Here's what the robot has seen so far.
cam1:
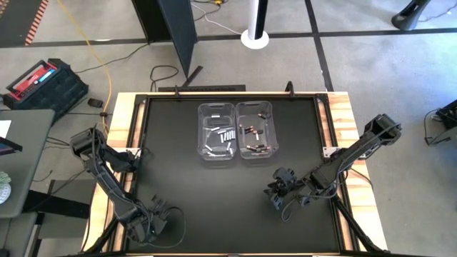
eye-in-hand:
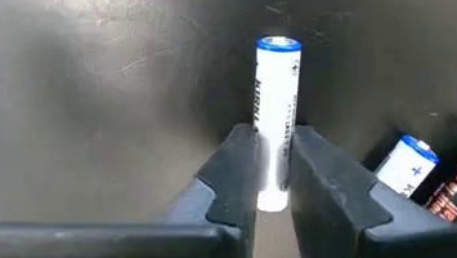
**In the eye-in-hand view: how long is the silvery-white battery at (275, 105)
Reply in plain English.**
Roughly 1.7 inches at its longest.

